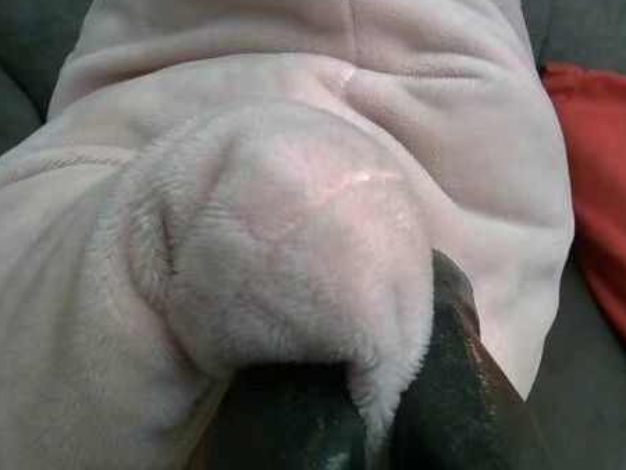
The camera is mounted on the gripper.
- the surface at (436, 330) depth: 66 mm.
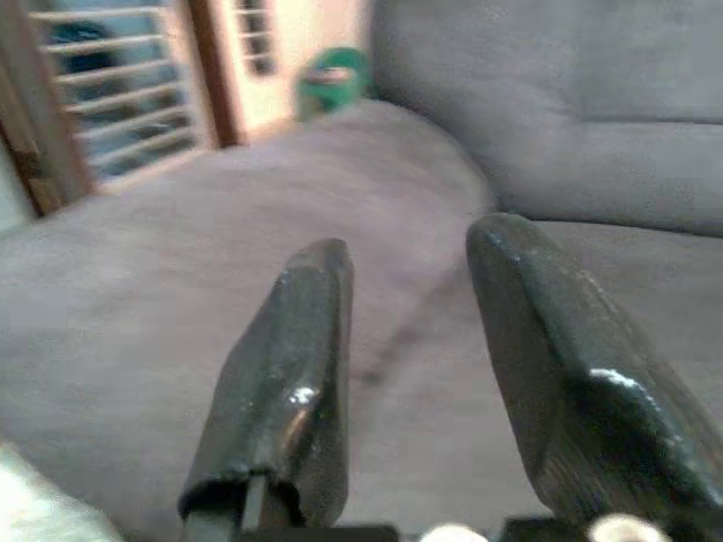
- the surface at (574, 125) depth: 567 mm.
